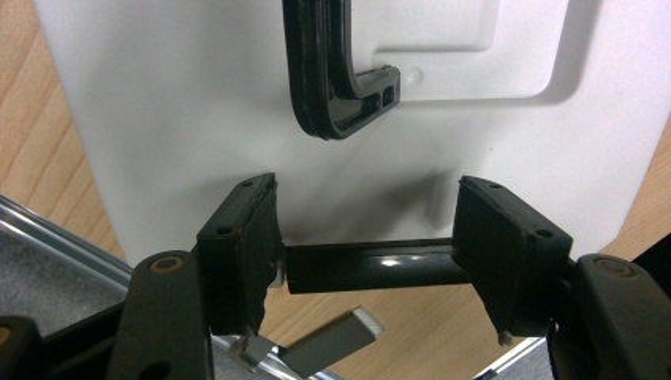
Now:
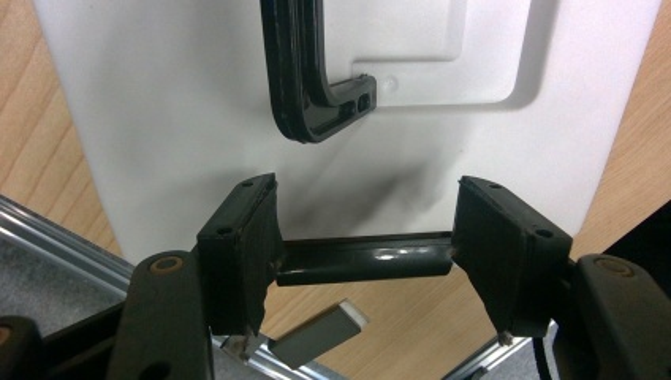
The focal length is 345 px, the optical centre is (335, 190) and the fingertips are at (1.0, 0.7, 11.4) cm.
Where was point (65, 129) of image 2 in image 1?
[66, 125]
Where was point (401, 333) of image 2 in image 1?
[417, 342]
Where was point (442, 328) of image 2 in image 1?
[460, 337]
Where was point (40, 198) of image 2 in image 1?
[41, 199]
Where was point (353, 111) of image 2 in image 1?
[378, 105]
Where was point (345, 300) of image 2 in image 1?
[359, 306]
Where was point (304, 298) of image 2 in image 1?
[316, 304]
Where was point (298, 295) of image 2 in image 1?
[310, 301]
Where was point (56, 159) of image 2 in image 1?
[56, 157]
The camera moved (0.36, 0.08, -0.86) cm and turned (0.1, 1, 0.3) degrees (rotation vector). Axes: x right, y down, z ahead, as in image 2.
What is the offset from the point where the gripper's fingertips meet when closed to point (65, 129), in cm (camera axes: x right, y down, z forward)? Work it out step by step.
In image 1: (66, 125)
Lens distortion: small
With the camera's turn undone = (66, 125) rotated by (-0.1, -1, -0.3) degrees = (56, 126)
Parallax in x = 56 - 65 = -9 px, too small to triangulate
Depth ≈ 12.6 cm
Right of the camera ≈ -10.0 cm
Down from the camera ≈ -2.3 cm
From the fingertips = (right, down, depth) - fingertips = (-10.0, -2.3, 12.6) - (1.0, 0.7, 11.4) = (-11.0, -3.0, 1.2) cm
If I closed now, would that point be between the fingertips? no
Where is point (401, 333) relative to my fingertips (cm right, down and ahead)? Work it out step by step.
In image 1: (417, 342)
Lens distortion: small
With the camera's turn undone = (417, 342) rotated by (-0.1, -1, -0.3) degrees = (412, 342)
Parallax in x = 412 - 401 = 11 px
Pixels from centre = 412 - 335 = 77 px
Depth = (focal length · move right - pixels from centre · move ahead) / parallax = (345 · 0.36 - 77 · (-0.86)) / 11 = (124.2 - (-66.22)) / 11 = 190.42 / 11 = 17.3 cm
Right of the camera = (x - centre x) · depth / focal length = (401 - 335) · 17.3 / 345 = 3.3 cm
Down from the camera = (y - centre y) · depth / focal length = (333 - 190) · 17.3 / 345 = 7.2 cm
From the fingertips = (right, down, depth) - fingertips = (3.3, 7.2, 17.3) - (1.0, 0.7, 11.4) = (2.3, 6.5, 5.9) cm
If I closed now, would that point be between the fingertips? no
